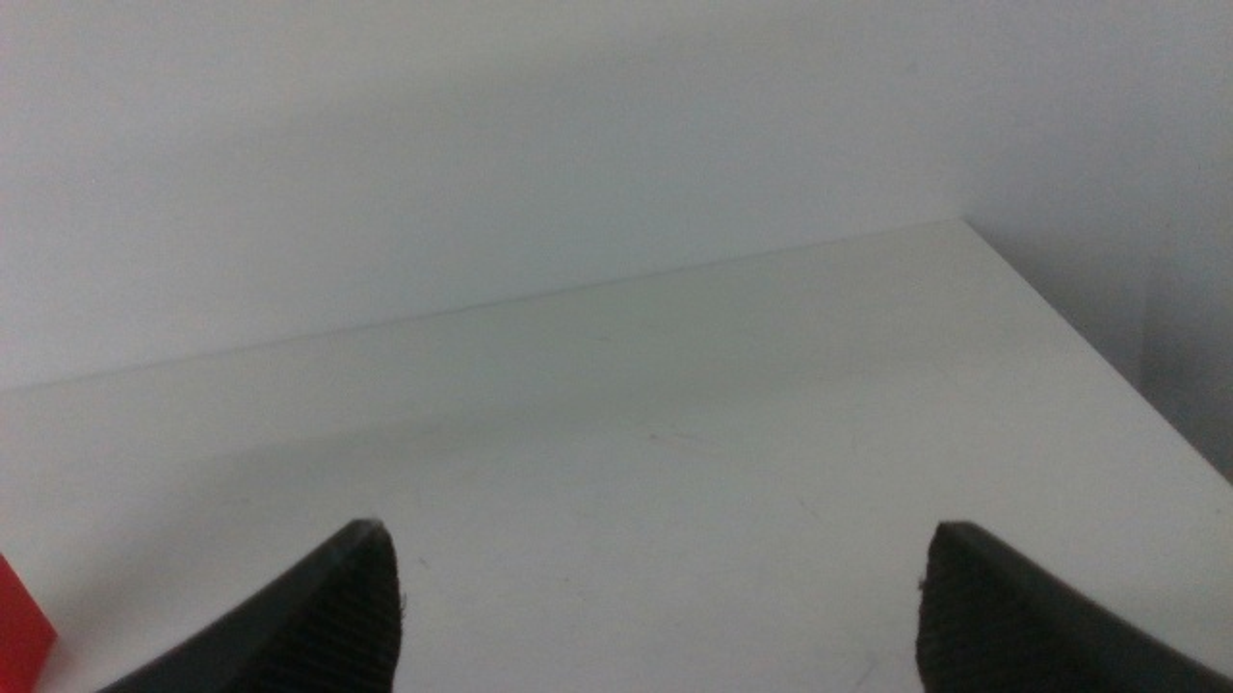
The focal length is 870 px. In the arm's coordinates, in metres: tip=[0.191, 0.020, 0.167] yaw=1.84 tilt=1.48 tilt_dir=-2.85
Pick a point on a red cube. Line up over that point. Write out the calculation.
Red cube: at (20, 620)
Going straight down, the gripper lands: below the picture
Gap right in the picture: about -0.300 m
Gap up in the picture: about 0.199 m
Picture right, in the arm's axes = (cos(yaw), sin(yaw)) = (cos(1.84), sin(1.84)) = (-0.266, 0.964)
Picture up, in the arm's axes = (-sin(yaw), cos(yaw)) = (-0.964, -0.266)
Move = gap right * picture right + gap up * picture up = -0.300 * (-0.266, 0.964) + 0.199 * (-0.964, -0.266) = (-0.112, -0.342) m
New position = tip + move = (0.191, 0.020) + (-0.112, -0.342) = (0.079, -0.322) m
Length of the move = sqrt((-0.112)^2 + (-0.342)^2) = 0.360 m
Lined up to begin with (within 0.02 m)? 0.360 >= 0.02, so no
